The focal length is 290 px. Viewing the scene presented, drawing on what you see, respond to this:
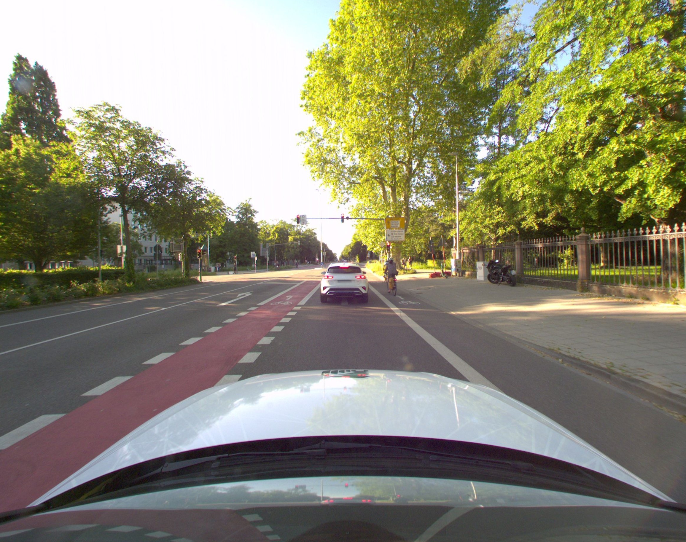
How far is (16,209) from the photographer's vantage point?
56.5ft

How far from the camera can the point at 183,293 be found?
15.9 metres

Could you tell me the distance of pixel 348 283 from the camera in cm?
1041

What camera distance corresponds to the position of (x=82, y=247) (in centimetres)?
2224

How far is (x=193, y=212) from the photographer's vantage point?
23.2 metres

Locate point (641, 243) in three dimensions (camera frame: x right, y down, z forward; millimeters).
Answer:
(8434, -777, 8163)

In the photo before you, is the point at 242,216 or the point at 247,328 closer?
the point at 247,328

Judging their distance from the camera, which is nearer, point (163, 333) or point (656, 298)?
point (163, 333)

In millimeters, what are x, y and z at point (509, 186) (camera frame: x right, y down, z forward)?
(7346, -3715, 12615)

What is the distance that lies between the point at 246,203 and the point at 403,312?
6488 cm

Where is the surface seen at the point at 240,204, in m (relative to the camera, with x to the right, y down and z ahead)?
(-23.73, -15.24, 65.86)

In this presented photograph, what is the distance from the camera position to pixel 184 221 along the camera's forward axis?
22200 mm

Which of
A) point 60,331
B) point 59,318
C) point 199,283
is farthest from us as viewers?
point 199,283

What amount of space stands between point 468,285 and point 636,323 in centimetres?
862

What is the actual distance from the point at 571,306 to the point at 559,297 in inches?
66.0

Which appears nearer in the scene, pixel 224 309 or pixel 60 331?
pixel 60 331

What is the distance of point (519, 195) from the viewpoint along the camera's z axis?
12.6 metres

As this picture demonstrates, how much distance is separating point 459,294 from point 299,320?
7.29 meters

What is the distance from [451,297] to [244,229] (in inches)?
2424

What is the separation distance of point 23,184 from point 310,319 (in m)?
24.4

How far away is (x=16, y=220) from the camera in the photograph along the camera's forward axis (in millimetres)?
16986

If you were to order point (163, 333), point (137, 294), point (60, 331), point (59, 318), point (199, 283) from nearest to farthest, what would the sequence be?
point (163, 333) < point (60, 331) < point (59, 318) < point (137, 294) < point (199, 283)

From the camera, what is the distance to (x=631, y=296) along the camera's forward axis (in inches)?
332
